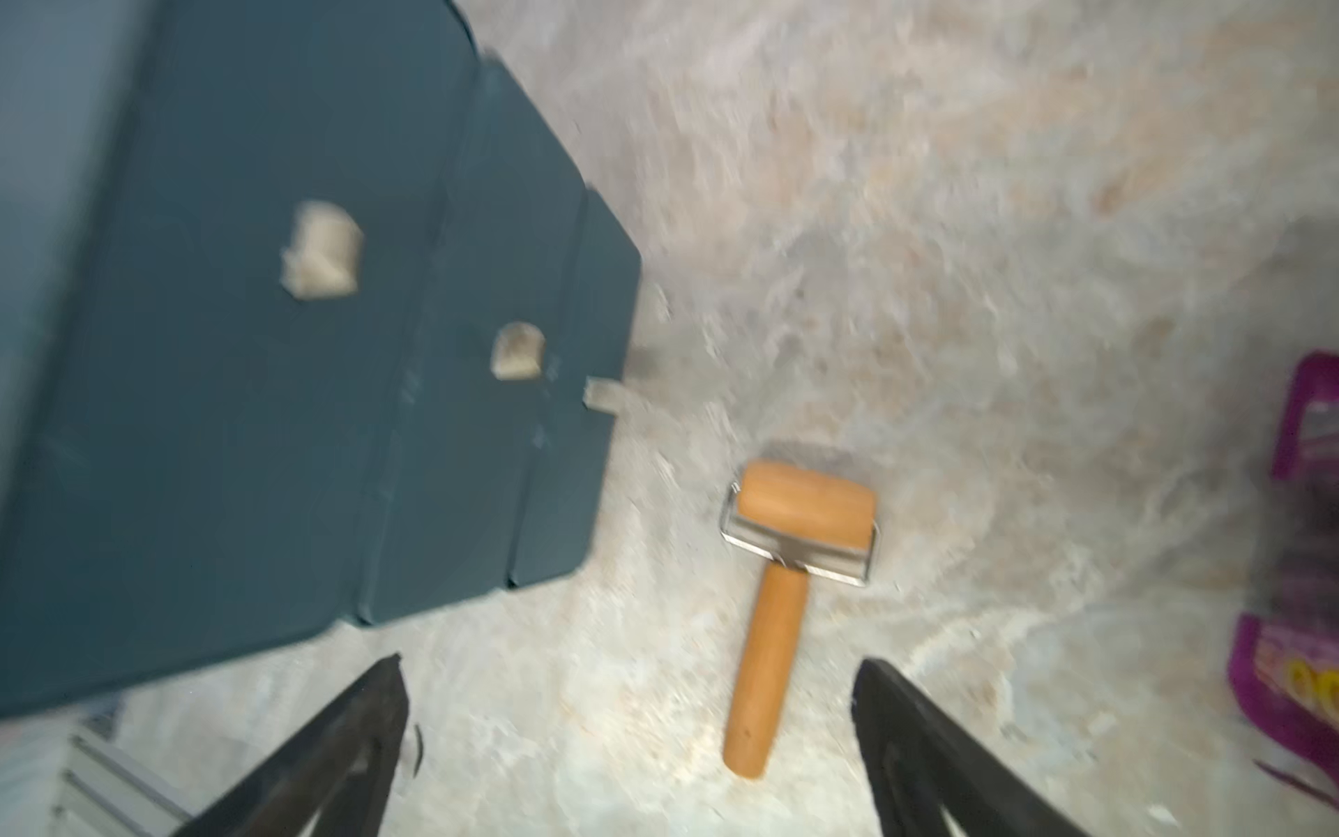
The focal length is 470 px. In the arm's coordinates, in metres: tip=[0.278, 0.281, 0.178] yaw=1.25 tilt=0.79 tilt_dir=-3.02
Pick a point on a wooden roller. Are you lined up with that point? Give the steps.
Wooden roller: at (816, 507)
Spot straight below the gripper: (766, 600)
Error right in the image ≈ 0.027 m
Error up in the image ≈ 0.042 m
Image right, in the arm's axes = (cos(yaw), sin(yaw)) = (cos(1.25), sin(1.25)) = (0.315, 0.949)
Image up, in the arm's axes = (-sin(yaw), cos(yaw)) = (-0.949, 0.315)
Move = error right × image right + error up × image up = 0.027 × (0.315, 0.949) + 0.042 × (-0.949, 0.315) = (-0.031, 0.039) m
New position = tip + move = (0.278, 0.281) + (-0.031, 0.039) = (0.247, 0.320) m
Distance to move = √((-0.031)² + 0.039²) = 0.050 m
Lined up (within 0.02 m)? 0.050 ≥ 0.02, so no
